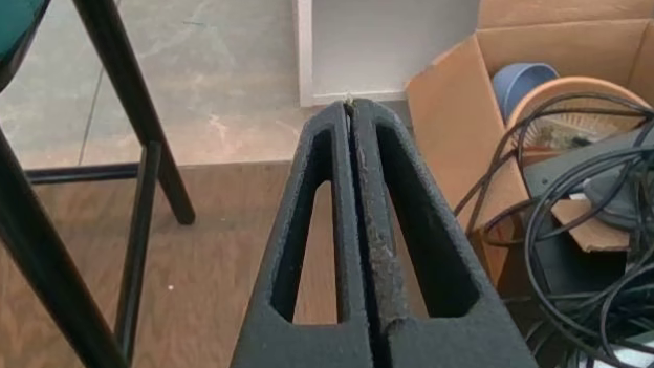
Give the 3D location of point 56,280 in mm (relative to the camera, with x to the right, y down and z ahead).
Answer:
(-203, 72, 503)

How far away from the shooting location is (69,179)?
0.867 meters

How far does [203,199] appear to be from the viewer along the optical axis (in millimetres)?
1003

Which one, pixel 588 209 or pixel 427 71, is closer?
pixel 588 209

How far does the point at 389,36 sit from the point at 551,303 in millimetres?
621

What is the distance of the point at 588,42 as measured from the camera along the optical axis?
937mm

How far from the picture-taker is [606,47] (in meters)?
0.944

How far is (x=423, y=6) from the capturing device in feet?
3.699

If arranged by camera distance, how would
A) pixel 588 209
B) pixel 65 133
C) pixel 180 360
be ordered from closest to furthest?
pixel 588 209 → pixel 180 360 → pixel 65 133

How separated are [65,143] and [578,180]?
0.779m

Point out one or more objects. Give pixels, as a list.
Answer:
- cardboard box (565, 66)

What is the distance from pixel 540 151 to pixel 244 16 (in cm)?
70.3

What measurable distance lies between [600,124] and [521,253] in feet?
0.952

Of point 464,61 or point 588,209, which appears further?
point 464,61

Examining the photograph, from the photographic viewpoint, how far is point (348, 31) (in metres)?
1.089

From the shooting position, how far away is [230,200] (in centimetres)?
100.4

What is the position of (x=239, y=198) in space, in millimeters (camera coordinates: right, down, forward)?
(-130, 21, 1003)

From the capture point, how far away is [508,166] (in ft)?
2.438
